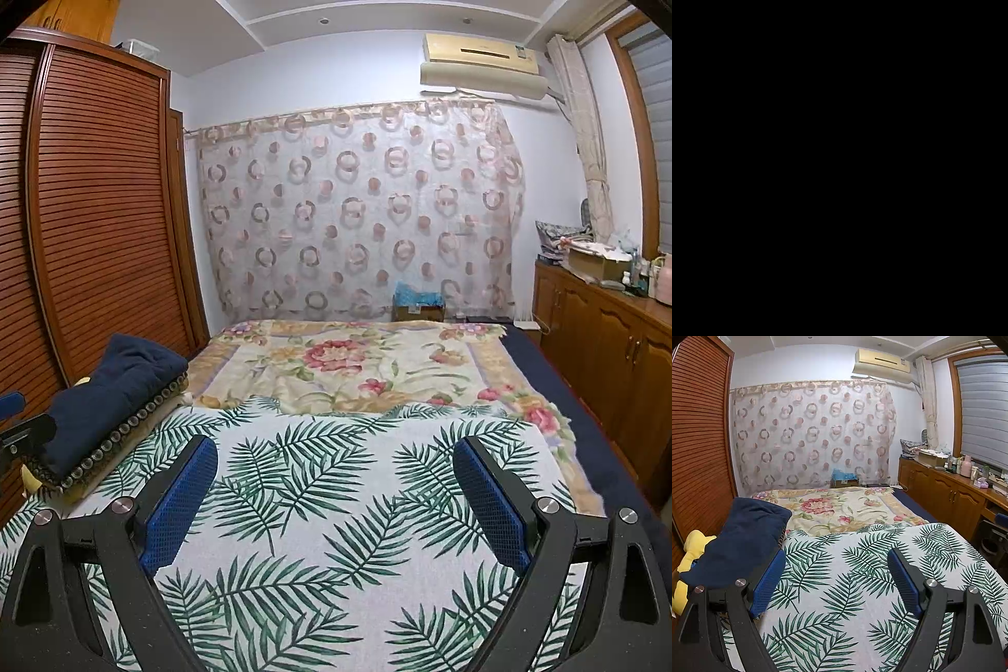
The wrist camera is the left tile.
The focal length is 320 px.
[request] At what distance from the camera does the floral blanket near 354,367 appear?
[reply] 104.3 cm.
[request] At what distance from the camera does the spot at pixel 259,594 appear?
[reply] 18.4 cm.
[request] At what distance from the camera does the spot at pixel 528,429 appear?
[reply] 34.2 cm.
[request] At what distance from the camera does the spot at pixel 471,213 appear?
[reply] 178.8 cm.
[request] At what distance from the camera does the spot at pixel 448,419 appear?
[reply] 37.8 cm.
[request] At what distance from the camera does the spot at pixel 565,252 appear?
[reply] 145.4 cm.
